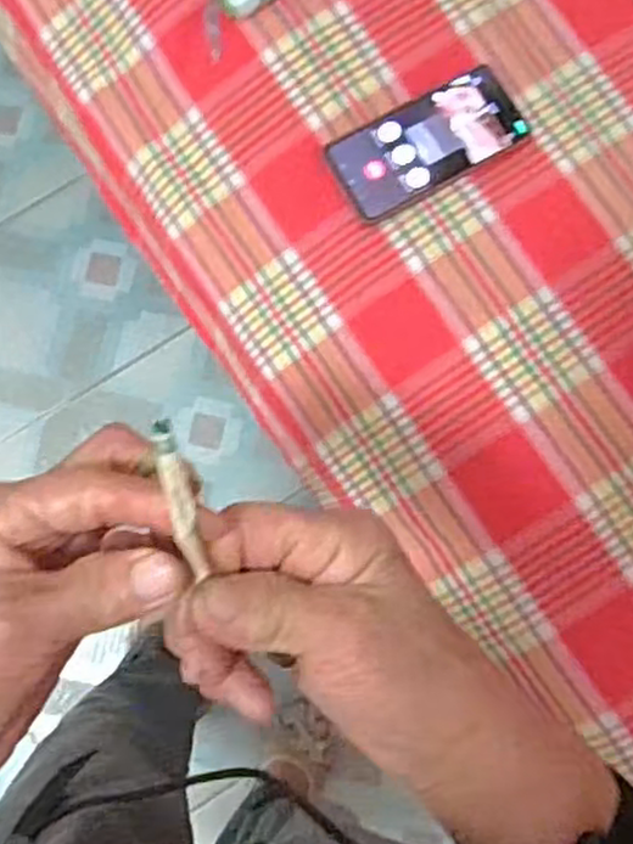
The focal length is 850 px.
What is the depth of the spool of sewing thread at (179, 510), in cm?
28.0
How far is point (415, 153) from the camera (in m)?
0.693
